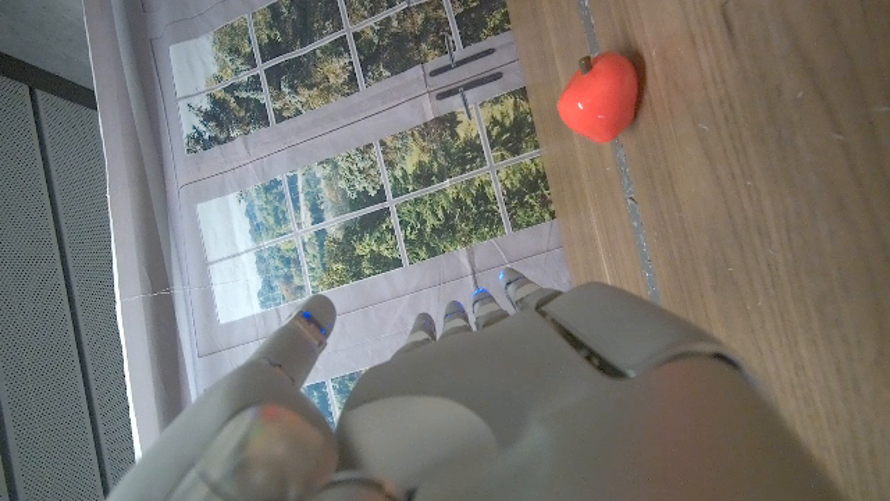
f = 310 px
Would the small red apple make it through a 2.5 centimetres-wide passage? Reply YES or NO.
NO
